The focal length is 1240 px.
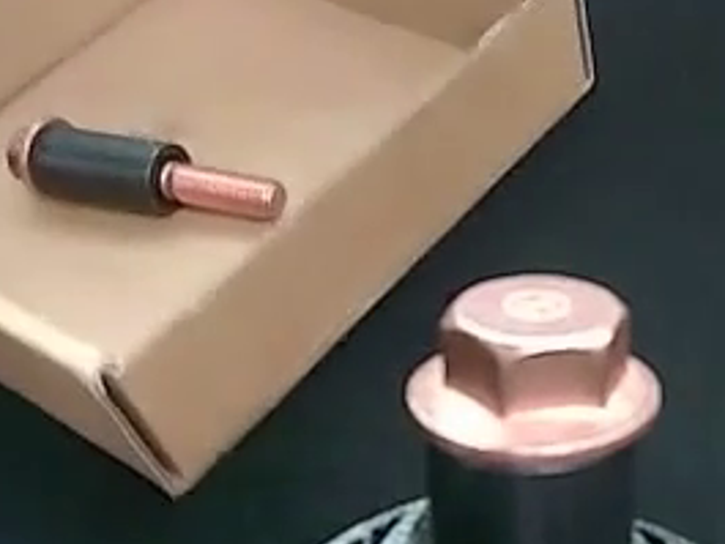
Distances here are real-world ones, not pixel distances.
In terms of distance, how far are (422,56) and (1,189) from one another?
0.406ft

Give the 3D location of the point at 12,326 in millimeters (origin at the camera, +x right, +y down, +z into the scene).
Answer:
(-69, 11, 262)

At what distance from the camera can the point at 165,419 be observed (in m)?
0.26

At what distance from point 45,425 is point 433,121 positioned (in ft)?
0.39

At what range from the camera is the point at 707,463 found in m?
0.25

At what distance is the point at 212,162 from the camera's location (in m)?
0.35

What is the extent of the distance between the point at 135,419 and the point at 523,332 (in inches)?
6.62

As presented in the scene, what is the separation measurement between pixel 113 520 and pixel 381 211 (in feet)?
0.30

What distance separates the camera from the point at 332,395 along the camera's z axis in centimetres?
29.5

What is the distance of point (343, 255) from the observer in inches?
11.45

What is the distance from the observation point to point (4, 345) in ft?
0.91

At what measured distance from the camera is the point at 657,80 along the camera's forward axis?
0.35 meters

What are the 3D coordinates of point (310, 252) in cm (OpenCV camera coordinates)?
(-1.1, -0.4, 28.2)

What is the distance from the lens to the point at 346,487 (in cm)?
27.4

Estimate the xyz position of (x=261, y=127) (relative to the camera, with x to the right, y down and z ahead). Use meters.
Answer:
(-0.028, -0.041, 0.361)

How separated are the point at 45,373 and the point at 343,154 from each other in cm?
11.0

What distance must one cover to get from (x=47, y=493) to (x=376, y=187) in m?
0.10

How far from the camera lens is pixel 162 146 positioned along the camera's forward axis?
13.22 inches
